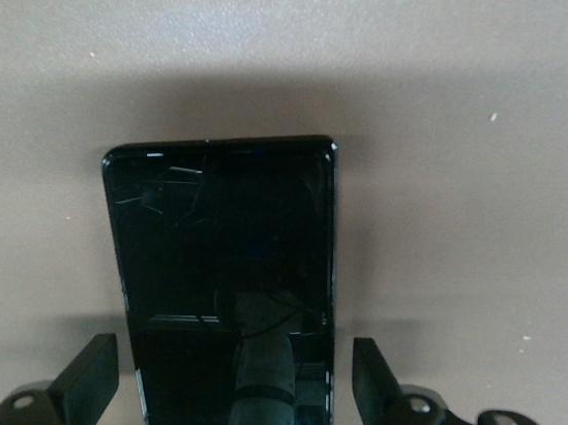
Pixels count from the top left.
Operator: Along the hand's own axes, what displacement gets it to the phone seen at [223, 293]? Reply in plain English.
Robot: The hand-frame displacement from the fingertips to the phone seen at [223, 293] is 0.003 m to the left, 0.034 m up and 0.030 m back.
